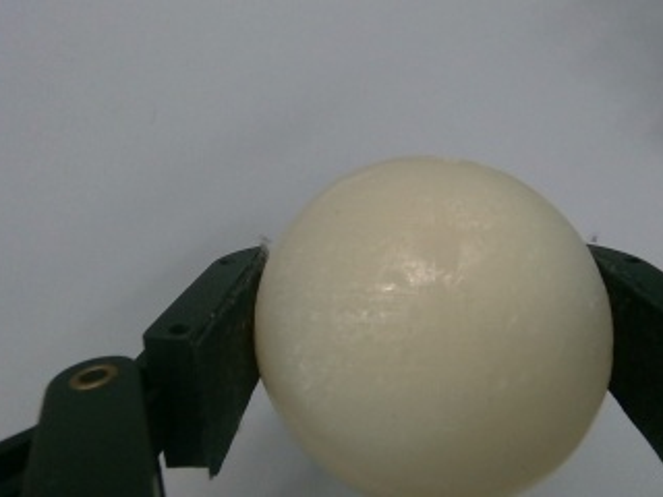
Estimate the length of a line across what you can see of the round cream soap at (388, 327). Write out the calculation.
True span ≈ 6.1 cm
Opposite edges: (255, 327), (610, 327)
Span in the image = 610 - 255 = 355 px
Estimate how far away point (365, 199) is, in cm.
7.8
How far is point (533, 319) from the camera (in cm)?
7.0
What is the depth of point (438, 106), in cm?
20.8
